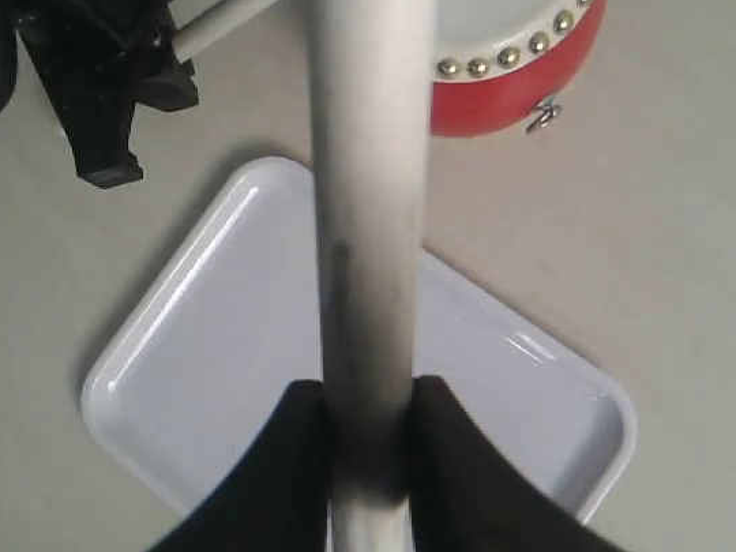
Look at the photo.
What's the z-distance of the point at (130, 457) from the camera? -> 38.7cm
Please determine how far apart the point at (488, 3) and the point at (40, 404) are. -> 33.4cm
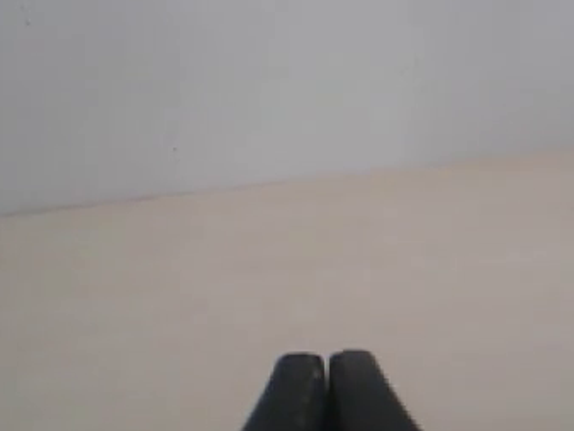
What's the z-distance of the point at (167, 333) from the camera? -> 52.8cm
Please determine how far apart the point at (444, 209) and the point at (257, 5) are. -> 21.2cm
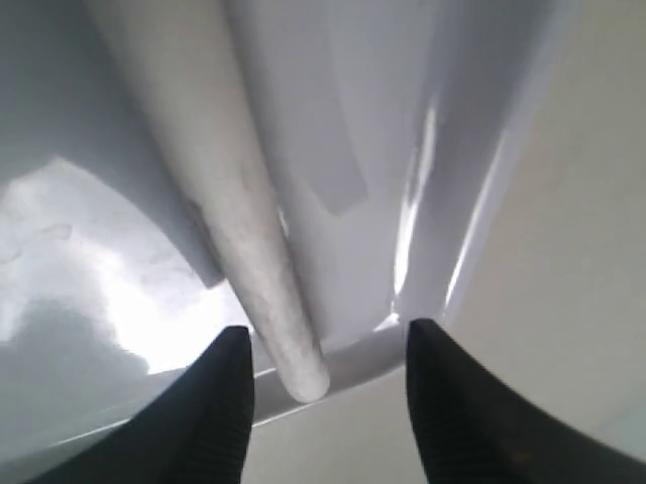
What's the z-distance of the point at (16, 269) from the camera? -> 9.4cm
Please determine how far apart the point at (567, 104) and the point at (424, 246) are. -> 4.8cm
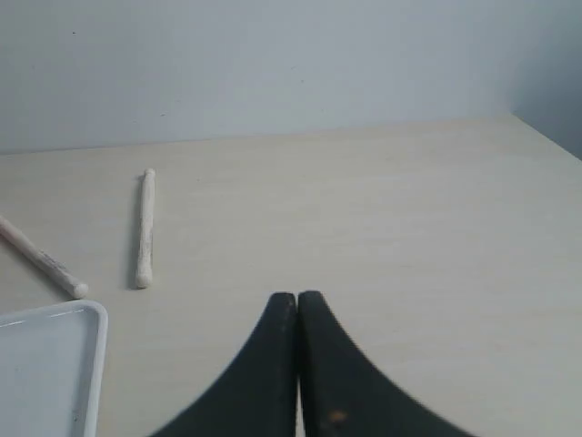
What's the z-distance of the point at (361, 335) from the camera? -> 35.0cm
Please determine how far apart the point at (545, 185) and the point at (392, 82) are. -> 25.7cm
